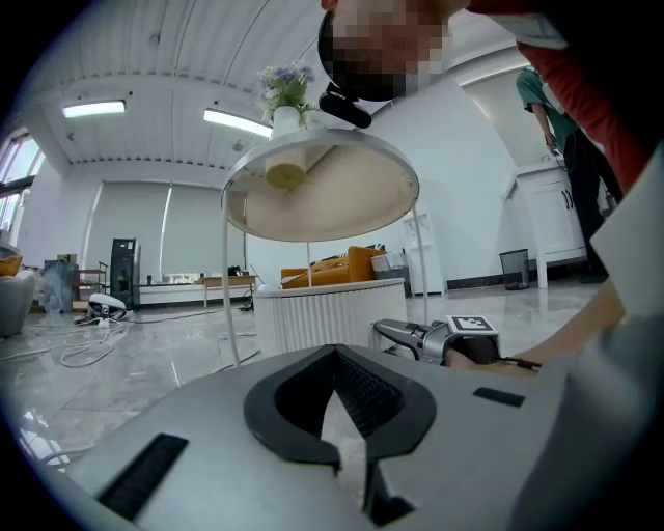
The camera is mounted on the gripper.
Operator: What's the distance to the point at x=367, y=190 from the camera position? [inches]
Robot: 15.4 inches from the camera.
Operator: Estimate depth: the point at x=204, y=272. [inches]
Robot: Roughly 103.9 inches from the viewpoint.
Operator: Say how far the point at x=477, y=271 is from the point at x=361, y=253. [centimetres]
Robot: About 117.9 centimetres, straight-line.
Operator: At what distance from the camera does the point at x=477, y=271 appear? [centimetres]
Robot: Maybe 118.8 centimetres.
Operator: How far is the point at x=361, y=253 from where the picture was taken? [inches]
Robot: The point at x=361, y=253 sits about 61.8 inches away.
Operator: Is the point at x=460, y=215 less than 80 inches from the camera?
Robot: Yes
